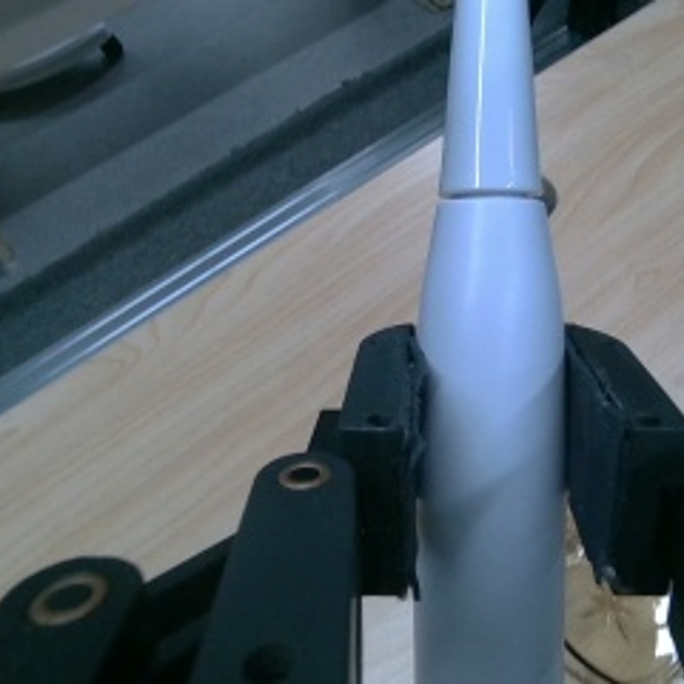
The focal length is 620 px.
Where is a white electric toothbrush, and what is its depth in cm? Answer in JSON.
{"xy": [488, 608], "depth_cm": 9.3}
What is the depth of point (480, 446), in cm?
9.1
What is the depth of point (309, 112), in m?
1.369
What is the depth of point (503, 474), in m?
0.091
